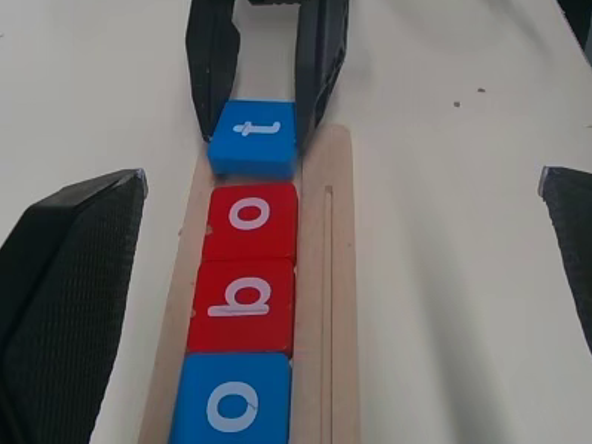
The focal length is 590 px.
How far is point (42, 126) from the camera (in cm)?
26.6
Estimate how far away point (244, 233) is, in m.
0.19
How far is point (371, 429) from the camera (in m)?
0.16
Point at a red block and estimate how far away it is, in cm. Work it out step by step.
Position in the image: (242, 314)
Edges: (193, 303), (293, 307)
Apparent span = √((293 − 193)² + (307 − 303)²) = 100 px
Real span ≈ 2.9 cm
Depth = focal length × real span ÷ apparent span = 590 × 2.9 ÷ 100 = 17.1 cm
